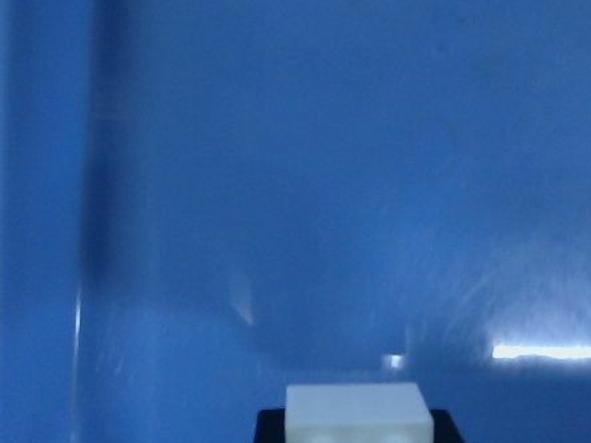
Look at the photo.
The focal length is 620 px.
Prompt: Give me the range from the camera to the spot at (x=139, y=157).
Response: 0.200 m.

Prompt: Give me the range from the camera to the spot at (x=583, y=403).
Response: 0.200 m.

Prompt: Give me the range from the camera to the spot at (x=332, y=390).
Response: 0.149 m.

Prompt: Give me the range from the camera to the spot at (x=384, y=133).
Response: 0.194 m.

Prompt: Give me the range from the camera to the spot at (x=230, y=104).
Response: 0.196 m.

